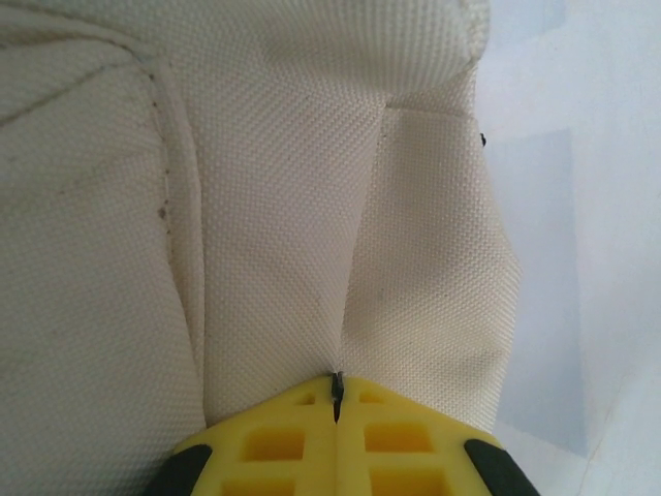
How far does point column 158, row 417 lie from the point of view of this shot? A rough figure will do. 6 cm
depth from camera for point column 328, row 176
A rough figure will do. 8 cm
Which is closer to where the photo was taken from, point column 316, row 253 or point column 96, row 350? point column 96, row 350
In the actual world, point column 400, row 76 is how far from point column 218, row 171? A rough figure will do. 4 cm
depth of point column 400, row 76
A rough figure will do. 8 cm
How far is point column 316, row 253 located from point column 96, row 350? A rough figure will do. 4 cm
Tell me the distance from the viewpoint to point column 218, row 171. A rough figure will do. 7 cm
